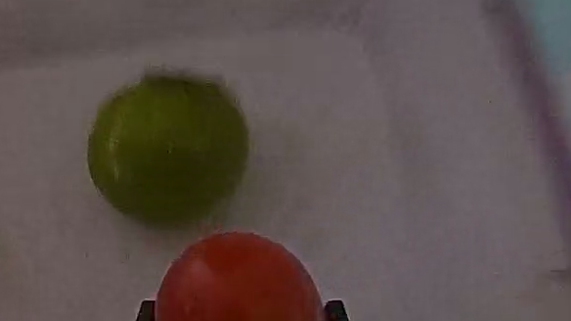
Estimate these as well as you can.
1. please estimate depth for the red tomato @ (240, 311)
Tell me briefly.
Depth: 9.5 centimeters.
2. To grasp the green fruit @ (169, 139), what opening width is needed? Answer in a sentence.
My estimate is 6.1 centimeters.
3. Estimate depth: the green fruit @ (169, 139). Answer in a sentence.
The depth is 21.4 centimeters.
